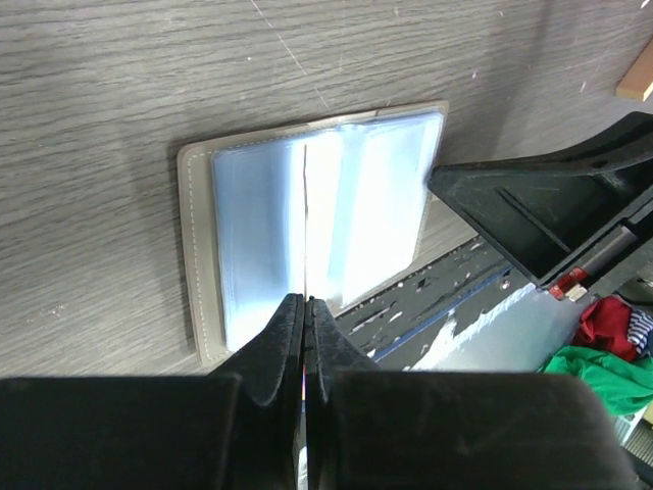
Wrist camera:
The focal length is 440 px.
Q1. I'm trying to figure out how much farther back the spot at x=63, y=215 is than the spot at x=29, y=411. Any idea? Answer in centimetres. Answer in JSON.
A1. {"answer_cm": 10.8}

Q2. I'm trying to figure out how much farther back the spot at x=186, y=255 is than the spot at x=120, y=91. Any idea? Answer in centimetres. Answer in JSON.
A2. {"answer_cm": 4.3}

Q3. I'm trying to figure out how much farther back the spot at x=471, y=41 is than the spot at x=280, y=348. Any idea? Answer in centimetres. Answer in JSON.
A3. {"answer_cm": 14.4}

